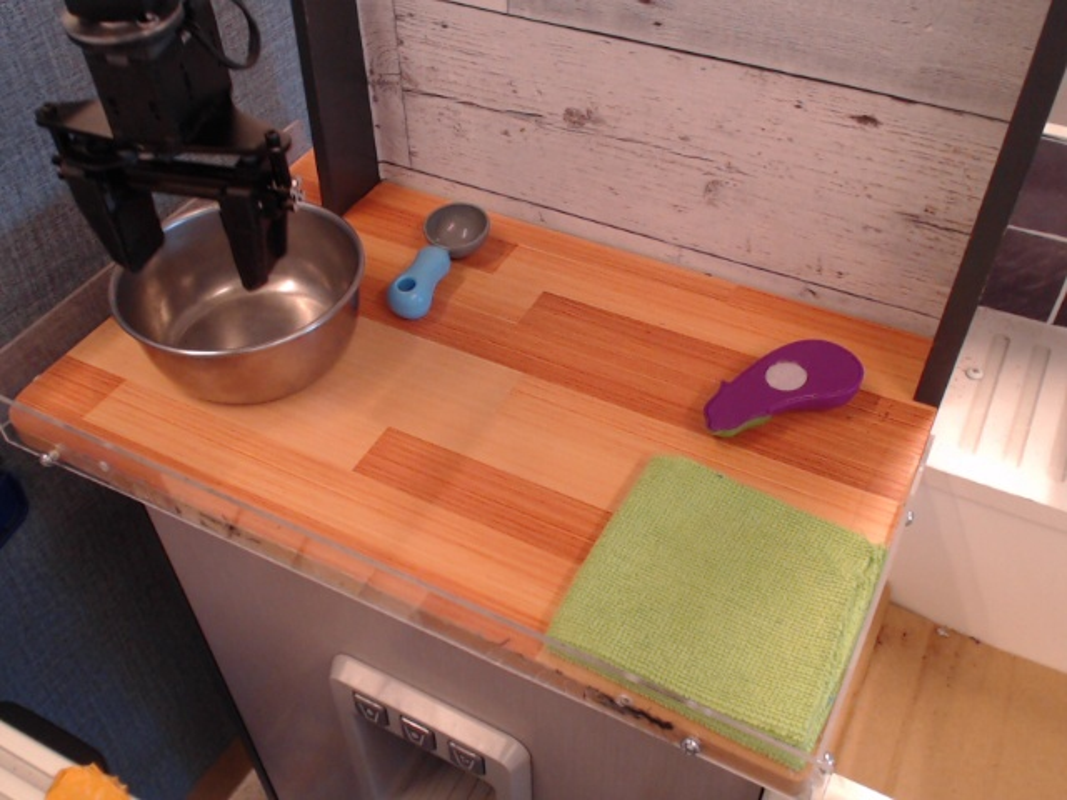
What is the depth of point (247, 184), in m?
0.379
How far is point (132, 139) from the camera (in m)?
0.373
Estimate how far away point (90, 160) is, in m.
0.390
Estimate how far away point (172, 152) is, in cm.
37.3
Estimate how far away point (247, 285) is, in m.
0.413
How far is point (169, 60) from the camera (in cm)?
35.4
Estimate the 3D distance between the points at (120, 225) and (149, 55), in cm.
8.7
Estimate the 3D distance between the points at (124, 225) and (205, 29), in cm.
8.9
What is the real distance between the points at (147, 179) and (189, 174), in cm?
1.8
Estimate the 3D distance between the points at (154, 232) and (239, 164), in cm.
7.5
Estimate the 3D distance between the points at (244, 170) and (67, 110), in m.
0.076
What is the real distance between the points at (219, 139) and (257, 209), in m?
0.028
